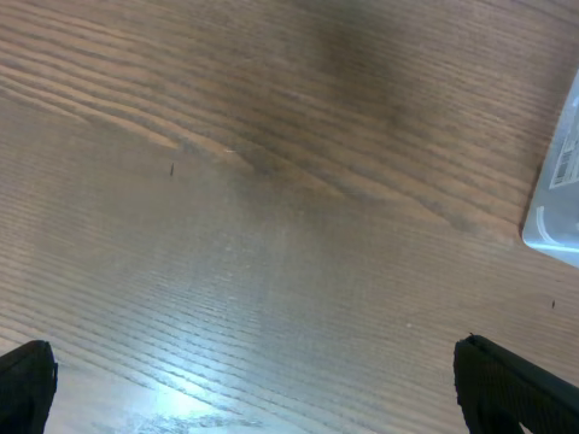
1. what is distance of the spot at pixel (92, 242) to the camera
[A] 502 millimetres
[B] 1480 millimetres
[C] 862 millimetres
[D] 292 millimetres
[D] 292 millimetres
2. Please report the distance between the lens and the spot at pixel (95, 386).
[A] 951 millimetres
[B] 284 millimetres
[C] 520 millimetres
[D] 155 millimetres
[B] 284 millimetres
3. Depth estimate for the spot at pixel (446, 122), please.
[A] 323 millimetres
[B] 606 millimetres
[A] 323 millimetres
4. How far does the camera sit from the spot at pixel (3, 88)?
[A] 606 millimetres
[B] 296 millimetres
[B] 296 millimetres
5. distance from camera to the spot at pixel (308, 405)?
[A] 186 millimetres
[B] 296 millimetres
[B] 296 millimetres
